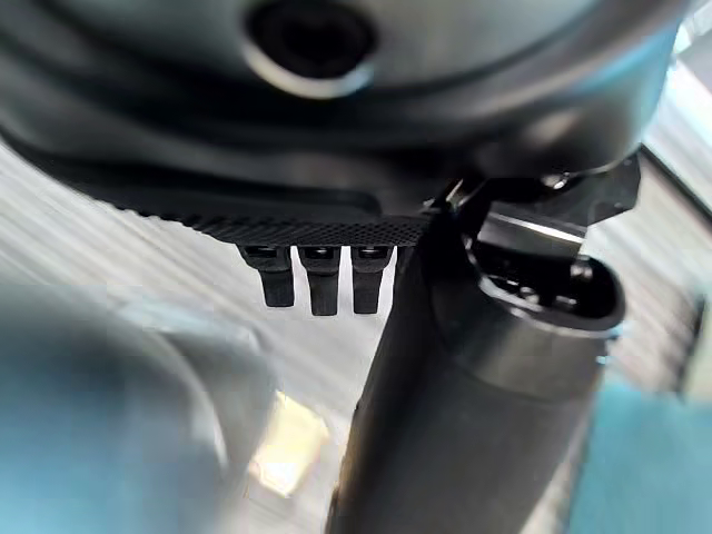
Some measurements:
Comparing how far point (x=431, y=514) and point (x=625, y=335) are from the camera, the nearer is point (x=431, y=514).
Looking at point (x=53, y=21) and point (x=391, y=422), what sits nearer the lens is point (x=53, y=21).
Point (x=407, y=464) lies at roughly 69 mm from the camera.
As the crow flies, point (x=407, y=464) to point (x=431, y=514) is 13 mm.
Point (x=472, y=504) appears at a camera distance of 68 mm.
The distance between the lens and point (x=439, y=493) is 68 mm.
